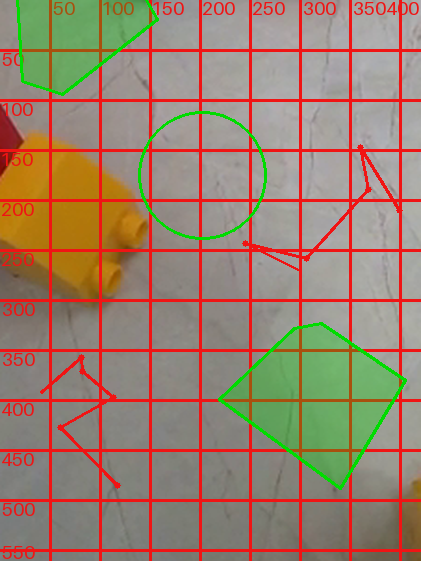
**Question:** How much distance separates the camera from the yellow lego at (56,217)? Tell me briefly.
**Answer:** About 190 mm from the camera.

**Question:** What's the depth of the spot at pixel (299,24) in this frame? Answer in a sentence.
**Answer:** It's 239 mm away.

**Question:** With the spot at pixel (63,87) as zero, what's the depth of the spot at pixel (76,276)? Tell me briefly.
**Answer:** Approximately -46 mm.

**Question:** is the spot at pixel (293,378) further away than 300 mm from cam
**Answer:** No.

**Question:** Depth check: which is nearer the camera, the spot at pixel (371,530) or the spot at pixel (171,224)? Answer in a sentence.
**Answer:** The spot at pixel (371,530) is closer.

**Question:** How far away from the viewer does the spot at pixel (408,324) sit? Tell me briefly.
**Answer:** Close to 196 mm.

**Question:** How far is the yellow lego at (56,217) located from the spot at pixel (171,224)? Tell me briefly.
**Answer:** Around 38 mm.

